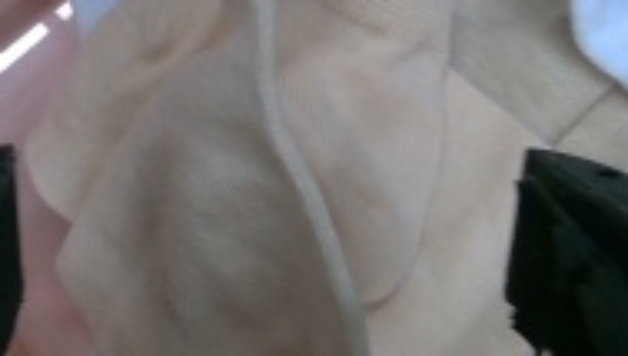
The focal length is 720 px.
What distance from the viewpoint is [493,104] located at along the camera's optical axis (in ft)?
0.534

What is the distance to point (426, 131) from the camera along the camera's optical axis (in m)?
0.148

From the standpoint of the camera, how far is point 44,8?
17.5 cm

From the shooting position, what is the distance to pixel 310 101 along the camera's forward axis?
13.5 centimetres

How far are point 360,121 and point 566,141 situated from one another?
0.059 meters

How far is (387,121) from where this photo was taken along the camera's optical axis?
0.469ft

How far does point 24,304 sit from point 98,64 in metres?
0.068

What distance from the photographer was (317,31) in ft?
0.451

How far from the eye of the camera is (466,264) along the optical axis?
0.151 m

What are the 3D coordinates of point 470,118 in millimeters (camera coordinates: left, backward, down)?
(-33, -160, -13)

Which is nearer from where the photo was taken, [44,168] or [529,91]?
[44,168]

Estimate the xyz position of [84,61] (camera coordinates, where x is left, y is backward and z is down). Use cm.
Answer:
(4.4, -13.4, -2.2)

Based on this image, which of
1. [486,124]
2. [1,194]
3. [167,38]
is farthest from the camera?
[486,124]

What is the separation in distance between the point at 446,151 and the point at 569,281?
6.8 cm

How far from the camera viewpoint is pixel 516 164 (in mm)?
158

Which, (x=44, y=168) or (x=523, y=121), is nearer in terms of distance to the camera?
(x=44, y=168)

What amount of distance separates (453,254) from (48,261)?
0.307ft
